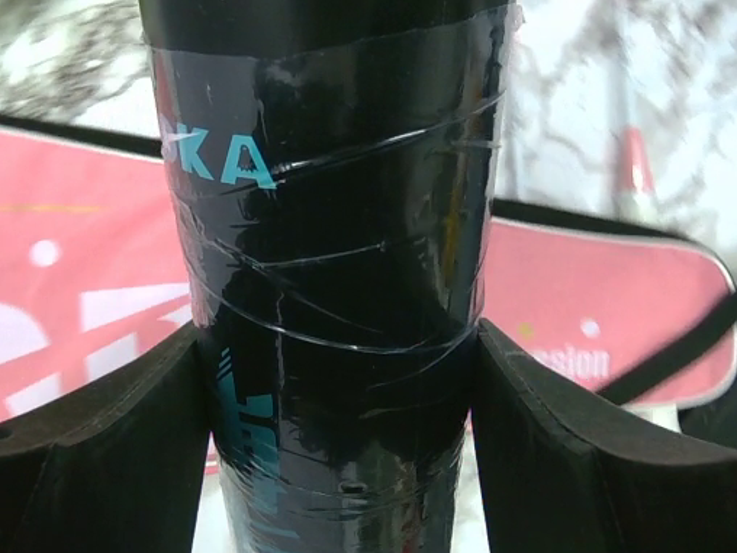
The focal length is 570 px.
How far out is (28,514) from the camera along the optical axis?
63 millimetres

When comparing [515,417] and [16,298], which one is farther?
[16,298]

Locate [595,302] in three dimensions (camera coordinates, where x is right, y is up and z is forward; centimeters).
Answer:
(13.5, -1.5, 33.7)

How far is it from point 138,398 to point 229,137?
0.04 m

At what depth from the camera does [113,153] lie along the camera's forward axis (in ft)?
1.08

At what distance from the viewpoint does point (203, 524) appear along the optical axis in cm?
34.6

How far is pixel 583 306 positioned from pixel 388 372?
0.872 feet

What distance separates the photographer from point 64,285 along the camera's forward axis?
0.32 meters

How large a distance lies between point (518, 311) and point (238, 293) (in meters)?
0.27

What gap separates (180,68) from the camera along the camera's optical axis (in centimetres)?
8.2

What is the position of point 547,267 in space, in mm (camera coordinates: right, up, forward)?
(108, 5, 341)

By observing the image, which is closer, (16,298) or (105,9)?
(16,298)

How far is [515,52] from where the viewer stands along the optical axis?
15.01 inches

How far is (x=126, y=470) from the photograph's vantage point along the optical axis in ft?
0.29

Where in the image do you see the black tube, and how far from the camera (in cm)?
(335, 266), 8.9 cm

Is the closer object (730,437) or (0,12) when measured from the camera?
(0,12)

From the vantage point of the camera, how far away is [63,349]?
0.32 m

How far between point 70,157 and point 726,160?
438 millimetres
